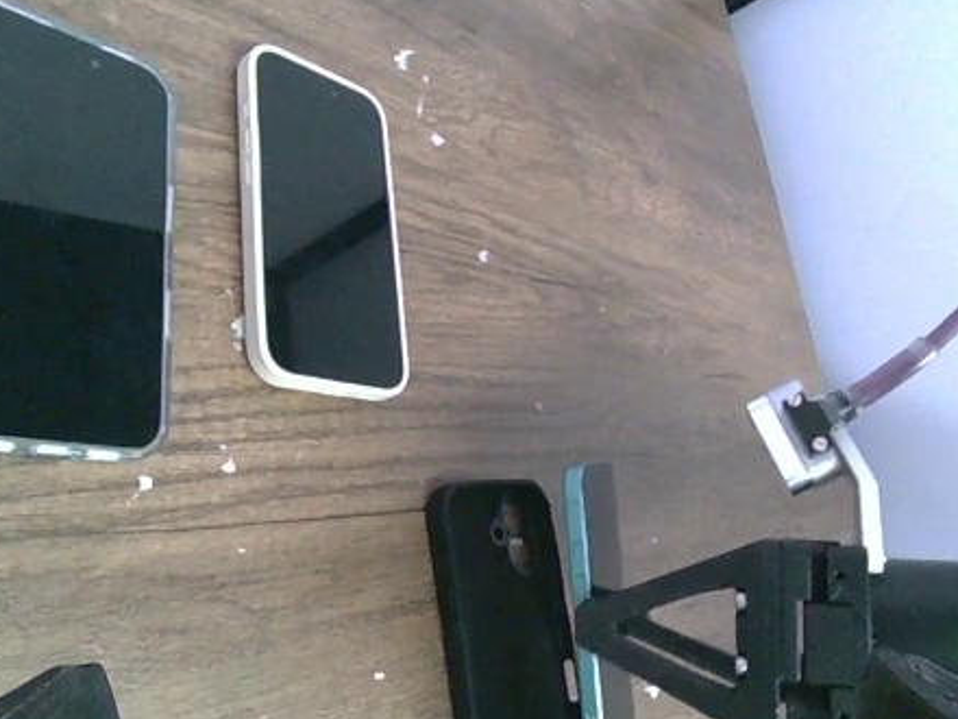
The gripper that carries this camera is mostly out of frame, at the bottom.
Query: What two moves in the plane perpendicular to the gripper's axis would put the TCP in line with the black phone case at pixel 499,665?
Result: right 0.007 metres, down 0.193 metres
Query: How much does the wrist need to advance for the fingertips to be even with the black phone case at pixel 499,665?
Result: 0.221 metres
